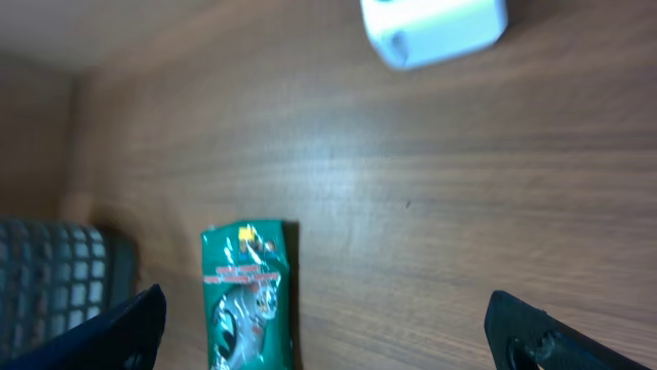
What lateral offset do the fingertips have to make up to be aligned with the green glove pack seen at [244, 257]?
=> Looks like 87 millimeters to the left.
How far forward, along the gripper's axis, is the green glove pack from the tips of the jaws?
=> About 217 millimeters, forward only.
